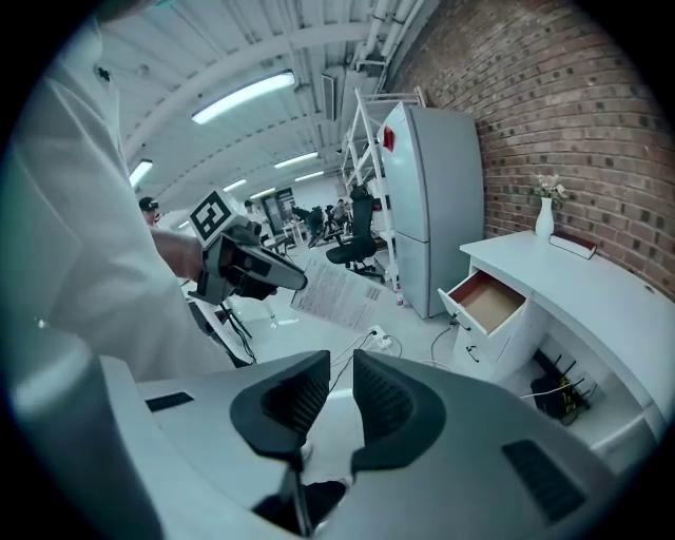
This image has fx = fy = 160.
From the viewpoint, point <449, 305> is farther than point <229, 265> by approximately 44.9cm.
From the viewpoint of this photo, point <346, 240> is 185.4cm away.
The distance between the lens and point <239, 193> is 457.5cm.
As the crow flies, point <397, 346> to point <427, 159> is 135.1cm.
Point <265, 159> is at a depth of 377.8cm.
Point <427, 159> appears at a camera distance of 79.4cm.
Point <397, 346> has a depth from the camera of 117.0cm.
